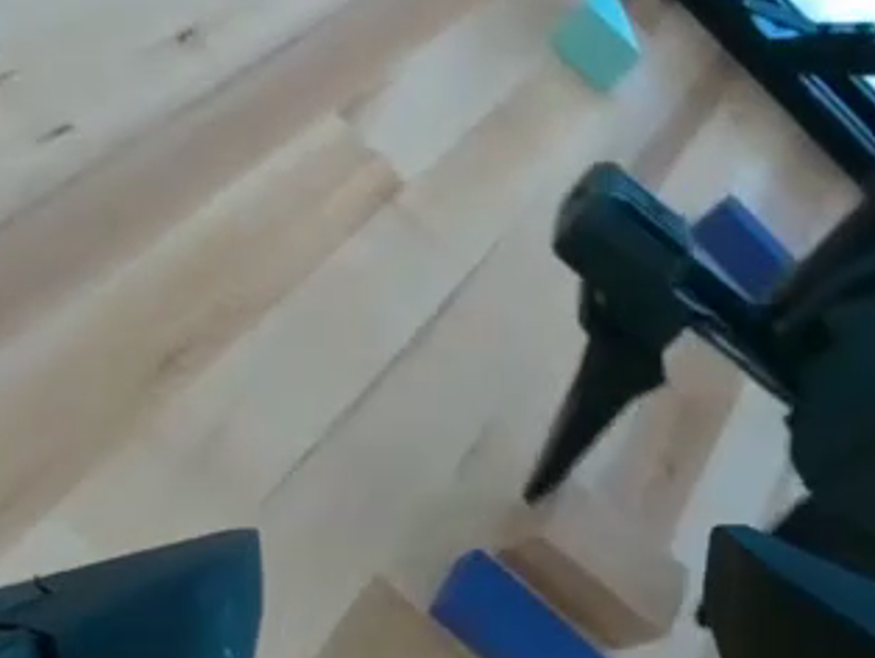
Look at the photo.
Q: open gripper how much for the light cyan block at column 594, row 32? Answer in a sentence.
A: The light cyan block at column 594, row 32 has a width of 4.2 cm.
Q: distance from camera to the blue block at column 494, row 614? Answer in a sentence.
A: The camera sees the blue block at column 494, row 614 at a depth of 30.1 cm.
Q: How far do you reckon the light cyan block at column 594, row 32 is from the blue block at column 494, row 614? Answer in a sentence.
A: The distance from the light cyan block at column 594, row 32 to the blue block at column 494, row 614 is 32.1 cm.
